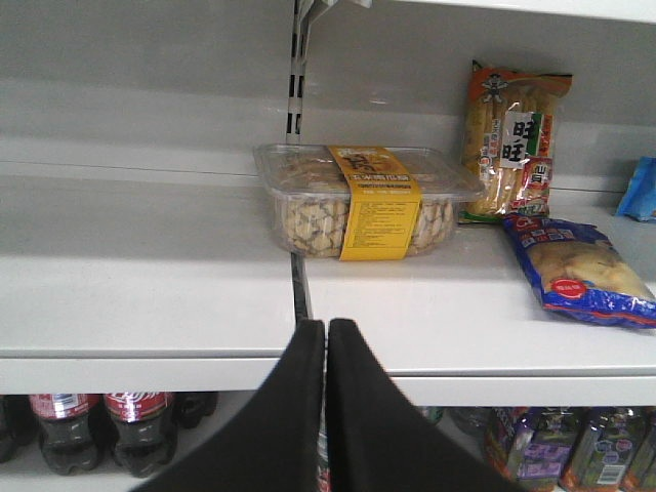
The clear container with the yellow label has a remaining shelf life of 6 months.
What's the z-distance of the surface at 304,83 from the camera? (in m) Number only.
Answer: 0.670
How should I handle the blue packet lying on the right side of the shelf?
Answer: Grip it gently without squeezing hard, since the soft packaging could tear and the contents could get crushed.
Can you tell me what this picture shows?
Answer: A dark gripper reaches toward a mostly empty white store shelf holding a few packaged snacks, with bottles of dark soda and other packages on a level below.
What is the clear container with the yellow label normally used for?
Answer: It is used to hold and display food while keeping it covered.
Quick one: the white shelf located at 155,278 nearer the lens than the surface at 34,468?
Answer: Yes
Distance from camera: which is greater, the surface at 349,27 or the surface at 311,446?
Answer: surface at 349,27
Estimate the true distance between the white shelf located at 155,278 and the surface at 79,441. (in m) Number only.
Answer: 0.247
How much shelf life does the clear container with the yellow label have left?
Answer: 6 months
